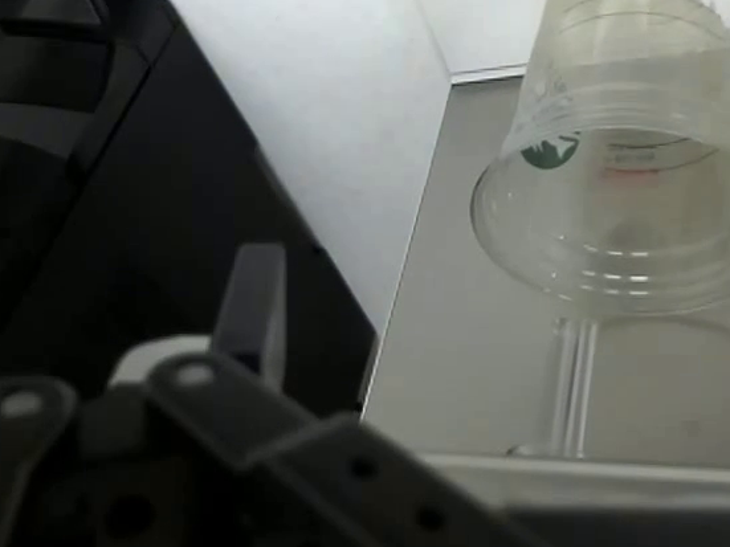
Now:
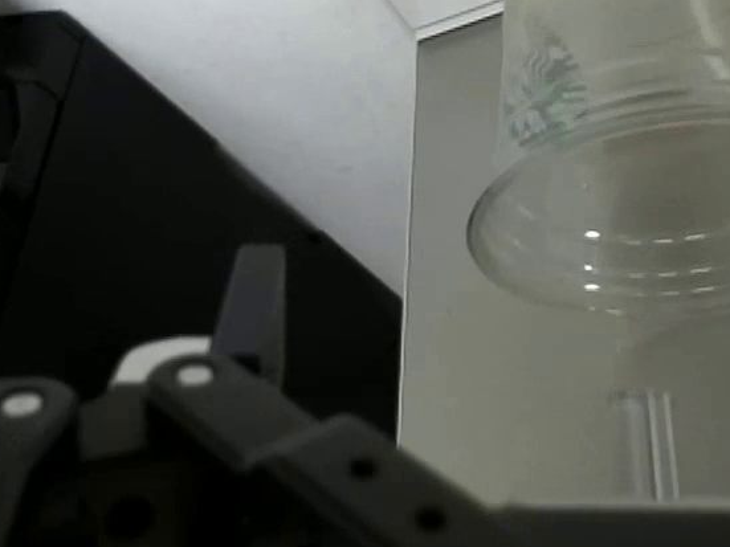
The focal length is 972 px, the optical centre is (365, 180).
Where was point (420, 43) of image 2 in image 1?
[454, 86]
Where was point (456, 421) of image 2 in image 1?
[424, 366]
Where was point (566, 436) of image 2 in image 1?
[509, 387]
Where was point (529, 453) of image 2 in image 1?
[477, 396]
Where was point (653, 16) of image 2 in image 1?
[641, 64]
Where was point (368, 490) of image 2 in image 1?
on the gripper
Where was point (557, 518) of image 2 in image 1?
on the gripper
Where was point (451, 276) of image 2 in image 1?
[442, 260]
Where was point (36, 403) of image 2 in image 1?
on the gripper
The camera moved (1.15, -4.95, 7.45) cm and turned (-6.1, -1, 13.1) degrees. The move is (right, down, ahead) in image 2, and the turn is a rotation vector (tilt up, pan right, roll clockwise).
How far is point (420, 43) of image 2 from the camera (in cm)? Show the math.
Match in image 1: (454, 86)
Lens distortion: small
Without the rotation = (454, 86) rotated by (6.1, 1, -13.1) degrees = (437, -39)
Parallax in y = -39 − 43 = -82 px
Pixels from centre = -39 − 180 = -219 px
Depth = (focal length × move down − pixels from centre × move ahead) / parallax = (972 × (-4.95) − (-219) × 7.45) / (-82) = (-4811.4 − (-1631.55)) / (-82) = -3179.85 / (-82) = 38.8 cm
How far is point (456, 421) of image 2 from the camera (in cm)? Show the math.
Match in image 1: (424, 366)
Lens distortion: small
Without the rotation = (424, 366) rotated by (6.1, 1, -13.1) degrees = (468, 242)
Parallax in y = 242 − 421 = -179 px
Pixels from centre = 242 − 180 = 62 px
Depth = (focal length × move down − pixels from centre × move ahead) / parallax = (972 × (-4.95) − 62 × 7.45) / (-179) = (-4811.4 − 461.9) / (-179) = -5273.3 / (-179) = 29.5 cm
